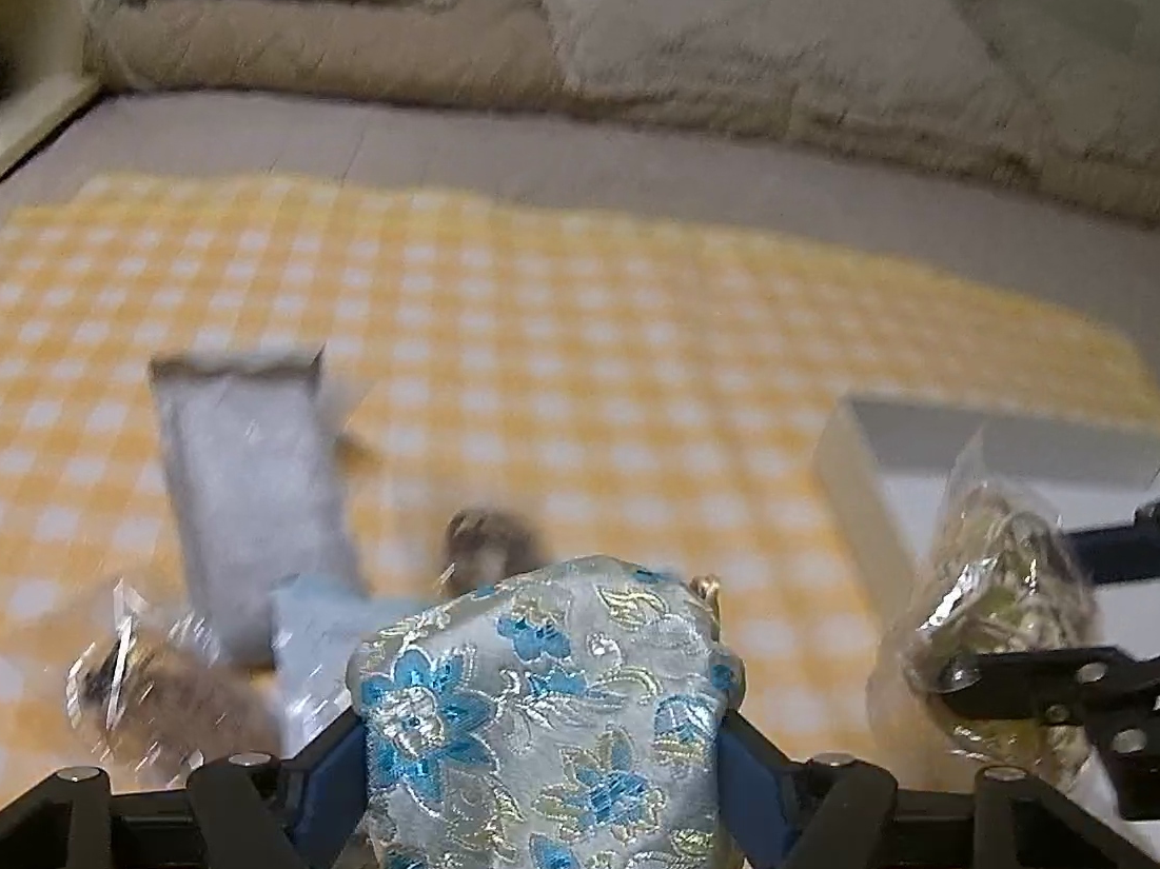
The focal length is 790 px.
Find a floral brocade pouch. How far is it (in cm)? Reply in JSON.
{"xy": [545, 739], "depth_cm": 13.2}
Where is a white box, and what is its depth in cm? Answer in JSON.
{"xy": [861, 466], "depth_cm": 35.4}
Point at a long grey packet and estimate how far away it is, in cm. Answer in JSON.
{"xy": [251, 489], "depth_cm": 29.3}
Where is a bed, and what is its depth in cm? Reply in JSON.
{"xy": [650, 160], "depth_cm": 71.1}
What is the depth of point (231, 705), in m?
0.241
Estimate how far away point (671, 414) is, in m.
0.438
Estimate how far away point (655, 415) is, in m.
0.434
